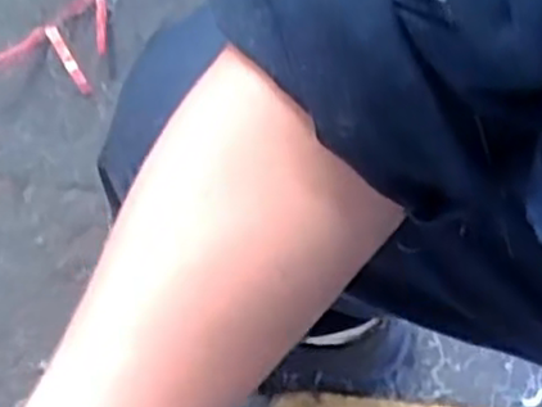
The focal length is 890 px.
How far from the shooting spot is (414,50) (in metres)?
0.26

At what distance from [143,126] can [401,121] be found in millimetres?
134

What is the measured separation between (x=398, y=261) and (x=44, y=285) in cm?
53.2

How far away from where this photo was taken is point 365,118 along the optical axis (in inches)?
10.66

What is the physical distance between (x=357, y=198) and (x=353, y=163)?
1.5cm

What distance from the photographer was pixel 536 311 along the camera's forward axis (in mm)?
383

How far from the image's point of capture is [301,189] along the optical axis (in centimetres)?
28.3

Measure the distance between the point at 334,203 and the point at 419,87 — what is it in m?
0.05

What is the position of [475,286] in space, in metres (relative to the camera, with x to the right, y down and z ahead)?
(0.086, 0.035, 0.375)

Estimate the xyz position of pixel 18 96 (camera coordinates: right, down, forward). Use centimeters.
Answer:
(-24.8, -10.5, 88.2)

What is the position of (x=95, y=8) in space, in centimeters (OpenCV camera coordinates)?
(-17.7, -19.7, 89.7)

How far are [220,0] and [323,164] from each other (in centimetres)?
6.4

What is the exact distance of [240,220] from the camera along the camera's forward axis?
0.917 ft

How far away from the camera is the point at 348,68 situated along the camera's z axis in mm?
266

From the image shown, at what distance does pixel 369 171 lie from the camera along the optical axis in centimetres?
28.8

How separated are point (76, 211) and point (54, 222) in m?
0.02

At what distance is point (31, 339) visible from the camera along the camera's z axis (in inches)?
32.19

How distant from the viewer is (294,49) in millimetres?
269
